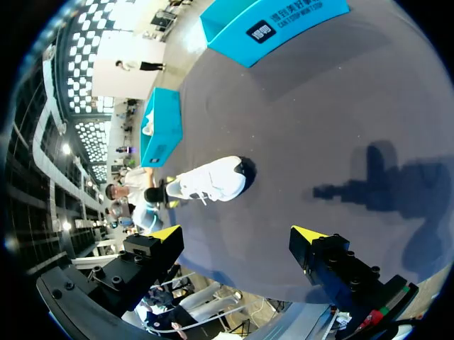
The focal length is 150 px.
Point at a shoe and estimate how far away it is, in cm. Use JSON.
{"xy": [220, 180], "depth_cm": 33.8}
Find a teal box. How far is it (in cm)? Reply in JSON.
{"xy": [157, 148], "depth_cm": 63.0}
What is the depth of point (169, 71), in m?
3.238
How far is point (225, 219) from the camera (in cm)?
43.8
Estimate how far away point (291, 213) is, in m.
0.286
